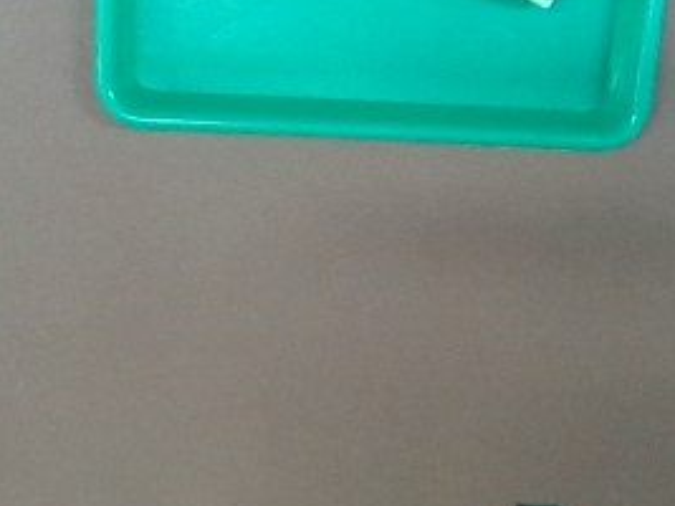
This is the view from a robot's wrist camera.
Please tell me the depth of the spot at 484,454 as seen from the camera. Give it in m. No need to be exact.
0.70
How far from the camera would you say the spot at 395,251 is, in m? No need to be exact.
0.65
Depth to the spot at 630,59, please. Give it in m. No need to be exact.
0.60
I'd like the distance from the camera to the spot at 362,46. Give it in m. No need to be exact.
0.61
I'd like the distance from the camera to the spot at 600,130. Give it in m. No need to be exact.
0.61
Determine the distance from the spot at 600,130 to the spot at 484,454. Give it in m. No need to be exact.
0.24
